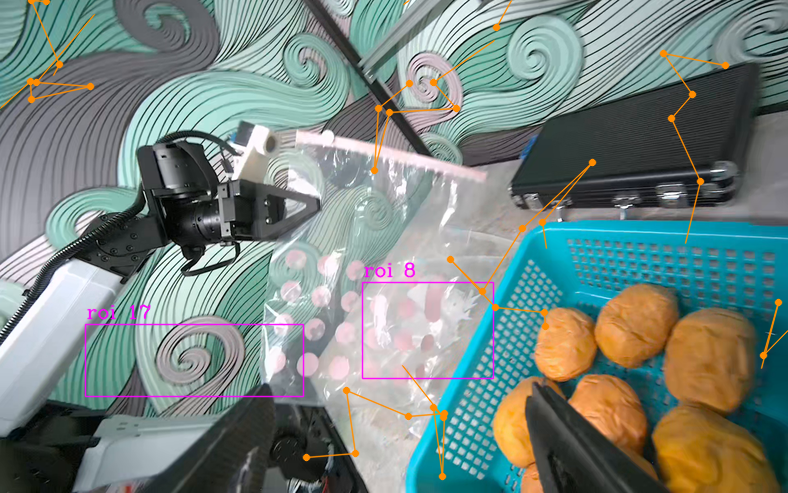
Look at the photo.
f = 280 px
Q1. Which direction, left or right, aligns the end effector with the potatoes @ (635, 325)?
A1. Right

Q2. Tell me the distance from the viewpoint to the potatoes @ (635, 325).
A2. 0.291 m

